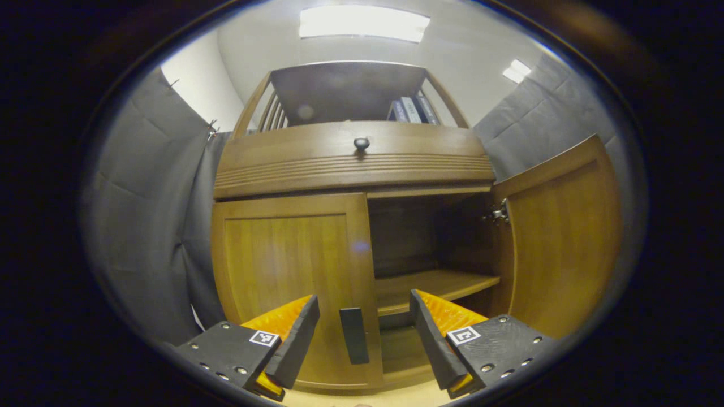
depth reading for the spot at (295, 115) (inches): 32.4
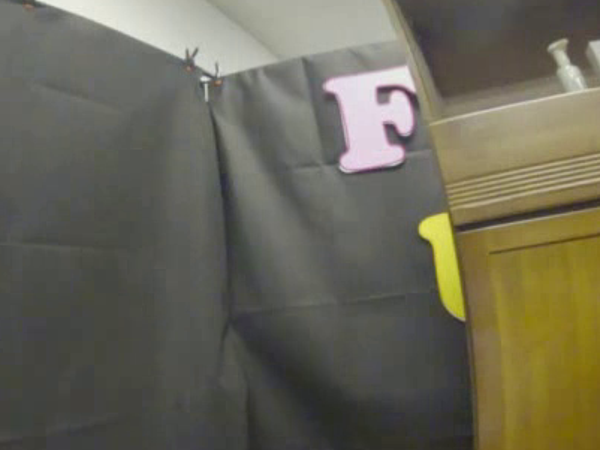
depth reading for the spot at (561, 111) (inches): 24.4
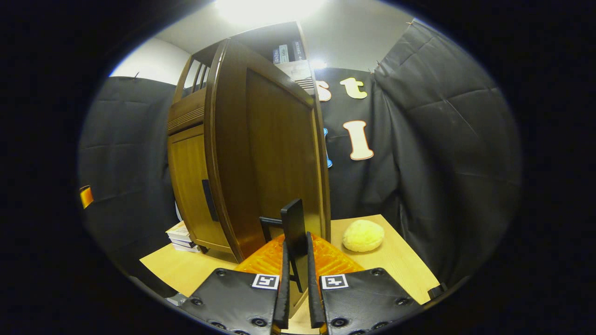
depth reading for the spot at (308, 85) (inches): 12.6
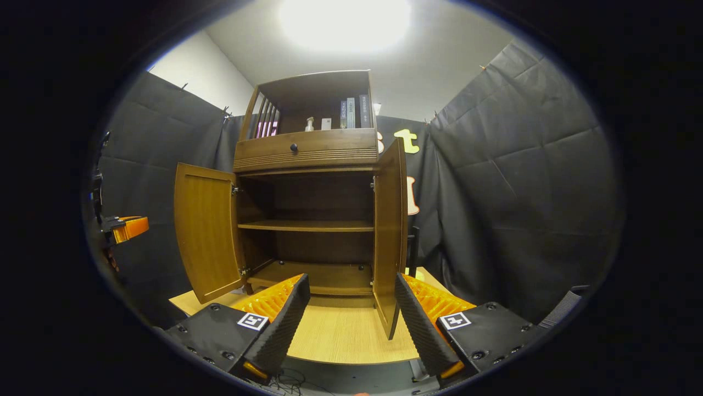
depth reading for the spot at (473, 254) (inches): 32.4
